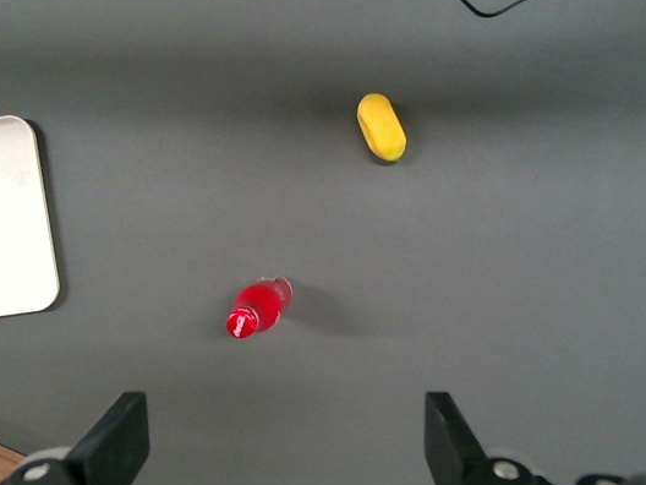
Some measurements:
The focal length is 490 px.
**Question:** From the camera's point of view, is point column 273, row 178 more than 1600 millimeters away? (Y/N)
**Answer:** N

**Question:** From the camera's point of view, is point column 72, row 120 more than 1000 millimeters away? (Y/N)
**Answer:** N

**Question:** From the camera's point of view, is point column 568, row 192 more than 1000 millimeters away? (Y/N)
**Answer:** N

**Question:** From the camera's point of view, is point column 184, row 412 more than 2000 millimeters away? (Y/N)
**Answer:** N

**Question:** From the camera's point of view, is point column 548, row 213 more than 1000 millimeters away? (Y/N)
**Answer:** N

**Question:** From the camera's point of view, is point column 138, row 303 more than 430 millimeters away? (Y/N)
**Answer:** Y

